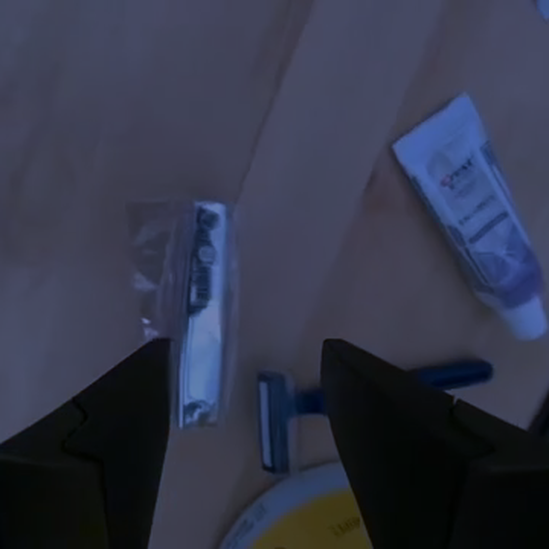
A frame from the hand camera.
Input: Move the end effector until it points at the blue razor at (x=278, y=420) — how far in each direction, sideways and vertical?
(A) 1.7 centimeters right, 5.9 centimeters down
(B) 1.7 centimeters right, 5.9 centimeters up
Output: A
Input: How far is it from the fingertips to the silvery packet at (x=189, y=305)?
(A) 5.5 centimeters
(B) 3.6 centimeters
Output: A
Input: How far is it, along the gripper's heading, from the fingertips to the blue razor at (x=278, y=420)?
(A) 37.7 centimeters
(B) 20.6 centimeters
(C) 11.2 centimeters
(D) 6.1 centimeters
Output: D
